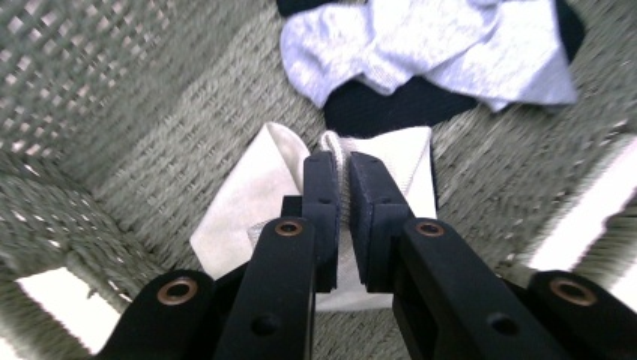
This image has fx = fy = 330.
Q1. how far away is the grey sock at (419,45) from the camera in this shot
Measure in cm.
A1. 20.0 cm

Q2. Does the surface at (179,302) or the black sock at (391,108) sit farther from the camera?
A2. The black sock at (391,108)

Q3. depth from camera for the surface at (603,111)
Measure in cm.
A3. 18.8 cm

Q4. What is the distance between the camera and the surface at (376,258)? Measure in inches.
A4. 3.4 in

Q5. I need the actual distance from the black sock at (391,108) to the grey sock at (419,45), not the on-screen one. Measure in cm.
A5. 4.1 cm

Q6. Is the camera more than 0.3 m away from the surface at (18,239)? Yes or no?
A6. No

